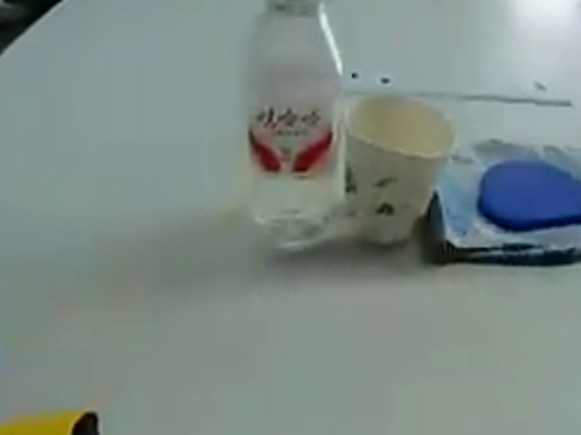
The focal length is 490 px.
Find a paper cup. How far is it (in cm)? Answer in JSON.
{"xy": [396, 163], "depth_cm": 27.8}
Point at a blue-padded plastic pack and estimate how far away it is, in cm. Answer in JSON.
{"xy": [545, 204], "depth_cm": 36.2}
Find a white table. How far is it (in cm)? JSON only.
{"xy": [306, 392], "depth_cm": 23.7}
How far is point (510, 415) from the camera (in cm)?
23.6
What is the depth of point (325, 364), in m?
0.25
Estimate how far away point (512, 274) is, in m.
0.32
